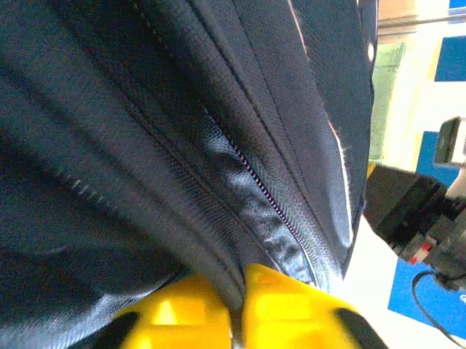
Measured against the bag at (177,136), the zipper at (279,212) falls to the right in the image.
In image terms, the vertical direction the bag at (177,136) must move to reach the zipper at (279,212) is down.
